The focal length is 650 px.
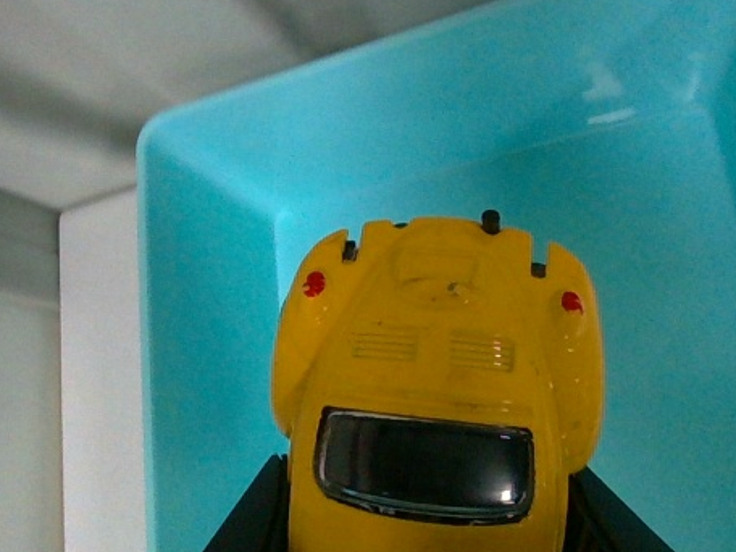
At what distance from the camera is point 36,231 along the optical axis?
414mm

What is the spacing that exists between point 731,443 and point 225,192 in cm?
25.2

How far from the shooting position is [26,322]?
39.4 centimetres

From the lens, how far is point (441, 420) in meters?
0.07

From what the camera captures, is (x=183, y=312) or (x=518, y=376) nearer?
(x=518, y=376)

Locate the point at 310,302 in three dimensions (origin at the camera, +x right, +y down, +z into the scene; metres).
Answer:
(-0.008, 0.004, 0.084)

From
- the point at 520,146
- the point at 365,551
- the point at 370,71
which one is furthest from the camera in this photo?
the point at 520,146

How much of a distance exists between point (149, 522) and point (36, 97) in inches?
8.20

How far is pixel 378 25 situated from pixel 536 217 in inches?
4.44

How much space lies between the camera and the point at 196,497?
0.26 meters

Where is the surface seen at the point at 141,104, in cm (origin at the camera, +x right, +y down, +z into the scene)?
(-11.2, -8.5, 32.2)

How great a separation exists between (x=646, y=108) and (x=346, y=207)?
0.15m

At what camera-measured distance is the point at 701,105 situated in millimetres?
288

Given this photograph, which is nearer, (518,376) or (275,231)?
(518,376)

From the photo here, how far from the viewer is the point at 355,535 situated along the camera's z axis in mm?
72

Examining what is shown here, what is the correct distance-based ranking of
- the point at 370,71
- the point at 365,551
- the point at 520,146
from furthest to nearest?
the point at 520,146
the point at 370,71
the point at 365,551

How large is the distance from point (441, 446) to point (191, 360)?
225 millimetres

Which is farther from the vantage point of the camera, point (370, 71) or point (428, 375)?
point (370, 71)

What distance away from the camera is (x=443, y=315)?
0.257 feet

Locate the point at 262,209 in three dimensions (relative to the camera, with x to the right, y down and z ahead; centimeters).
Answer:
(-5.7, -3.6, 35.0)

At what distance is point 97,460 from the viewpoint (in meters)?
0.38

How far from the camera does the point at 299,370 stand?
82 mm

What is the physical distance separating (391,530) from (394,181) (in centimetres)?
27.8
